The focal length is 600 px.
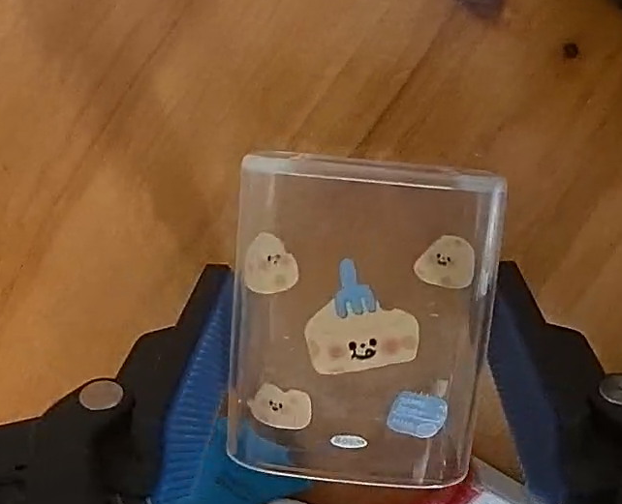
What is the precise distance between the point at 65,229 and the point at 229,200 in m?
0.049

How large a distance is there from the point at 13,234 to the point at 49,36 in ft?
0.189

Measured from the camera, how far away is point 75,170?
15.1 centimetres

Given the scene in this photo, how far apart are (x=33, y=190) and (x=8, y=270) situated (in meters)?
0.027

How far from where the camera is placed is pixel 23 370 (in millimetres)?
168

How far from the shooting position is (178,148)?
14.6 cm

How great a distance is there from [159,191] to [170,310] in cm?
3.2

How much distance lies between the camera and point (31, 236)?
15.8 centimetres

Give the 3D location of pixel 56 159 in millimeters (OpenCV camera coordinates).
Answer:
(-70, -23, 151)

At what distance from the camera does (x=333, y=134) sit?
0.460 ft

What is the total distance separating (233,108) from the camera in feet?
0.465

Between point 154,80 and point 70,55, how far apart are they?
2.6cm

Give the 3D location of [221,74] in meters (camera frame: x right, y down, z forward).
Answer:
(-0.022, -0.043, 0.140)

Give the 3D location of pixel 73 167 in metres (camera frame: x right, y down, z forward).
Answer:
(-0.064, -0.020, 0.151)

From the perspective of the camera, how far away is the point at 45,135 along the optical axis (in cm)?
15.0

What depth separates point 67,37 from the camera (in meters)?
0.143

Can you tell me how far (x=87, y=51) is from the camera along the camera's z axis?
143mm
